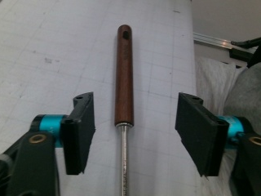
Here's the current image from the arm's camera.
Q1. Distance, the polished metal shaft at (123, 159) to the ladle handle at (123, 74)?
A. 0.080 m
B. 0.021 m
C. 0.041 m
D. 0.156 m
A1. A. 0.080 m

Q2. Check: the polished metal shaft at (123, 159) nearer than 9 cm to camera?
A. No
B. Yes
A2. A. No

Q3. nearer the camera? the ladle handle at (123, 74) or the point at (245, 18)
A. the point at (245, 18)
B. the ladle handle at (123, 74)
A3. B. the ladle handle at (123, 74)

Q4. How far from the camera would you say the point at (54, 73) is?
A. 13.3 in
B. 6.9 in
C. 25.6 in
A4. B. 6.9 in

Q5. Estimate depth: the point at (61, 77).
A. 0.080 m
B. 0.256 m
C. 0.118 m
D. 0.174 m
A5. D. 0.174 m

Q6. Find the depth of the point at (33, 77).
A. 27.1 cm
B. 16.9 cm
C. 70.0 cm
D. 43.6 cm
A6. B. 16.9 cm

